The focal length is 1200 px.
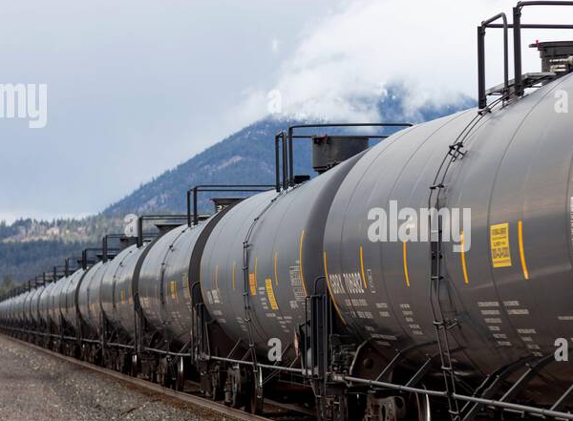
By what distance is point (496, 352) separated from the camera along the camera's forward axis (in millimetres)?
10543

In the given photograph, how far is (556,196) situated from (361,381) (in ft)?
19.5

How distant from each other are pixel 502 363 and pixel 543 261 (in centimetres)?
198

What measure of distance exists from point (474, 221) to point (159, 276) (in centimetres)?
1805

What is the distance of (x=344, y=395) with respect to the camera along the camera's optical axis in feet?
51.4

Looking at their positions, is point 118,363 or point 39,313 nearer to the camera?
point 118,363

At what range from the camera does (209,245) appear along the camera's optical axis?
76.0 feet

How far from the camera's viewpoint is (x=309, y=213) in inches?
627

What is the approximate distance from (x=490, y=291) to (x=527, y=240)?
1.01m

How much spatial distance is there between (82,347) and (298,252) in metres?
31.4

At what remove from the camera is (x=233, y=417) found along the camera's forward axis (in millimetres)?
21639

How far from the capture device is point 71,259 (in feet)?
201

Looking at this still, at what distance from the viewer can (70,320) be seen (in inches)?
1935

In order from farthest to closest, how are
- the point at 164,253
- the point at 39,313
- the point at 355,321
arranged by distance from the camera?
the point at 39,313
the point at 164,253
the point at 355,321

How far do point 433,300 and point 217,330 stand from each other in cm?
1247

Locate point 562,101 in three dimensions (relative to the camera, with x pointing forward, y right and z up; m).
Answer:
(9.32, 2.17, 0.86)

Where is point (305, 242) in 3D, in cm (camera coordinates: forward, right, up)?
(1586, 25, -41)

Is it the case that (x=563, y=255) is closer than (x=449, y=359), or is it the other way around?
(x=563, y=255)

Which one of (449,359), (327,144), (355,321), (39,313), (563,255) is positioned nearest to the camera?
(563,255)

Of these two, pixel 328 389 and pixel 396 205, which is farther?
pixel 328 389

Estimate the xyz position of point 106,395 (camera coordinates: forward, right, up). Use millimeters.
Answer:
(29213, -4290, -4446)

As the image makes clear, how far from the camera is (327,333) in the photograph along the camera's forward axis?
15235mm

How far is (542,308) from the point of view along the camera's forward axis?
9.09 meters
